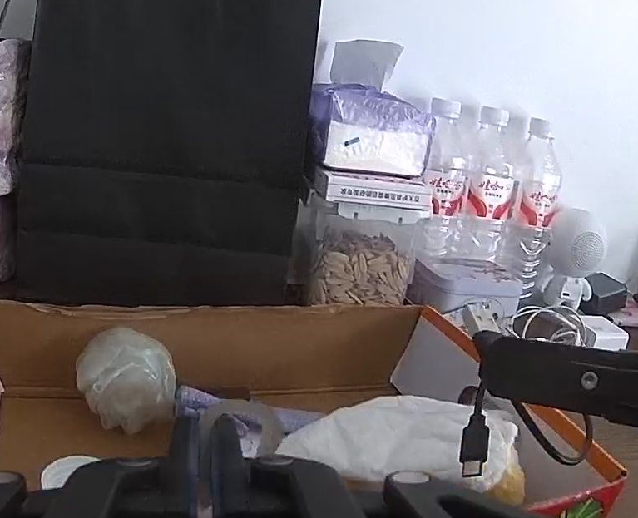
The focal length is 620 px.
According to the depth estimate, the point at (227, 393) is 424 millimeters from the camera.
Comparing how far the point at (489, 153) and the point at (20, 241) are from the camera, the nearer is the point at (20, 241).
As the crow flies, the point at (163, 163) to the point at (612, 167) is 564 millimeters.
